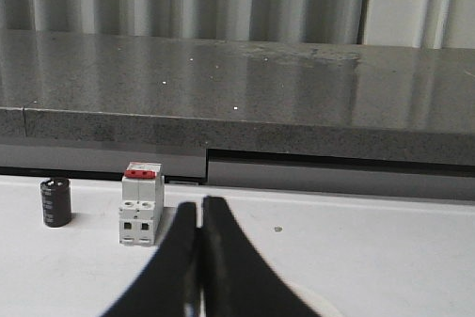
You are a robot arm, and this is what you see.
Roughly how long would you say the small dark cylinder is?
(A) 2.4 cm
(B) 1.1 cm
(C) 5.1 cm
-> (C)
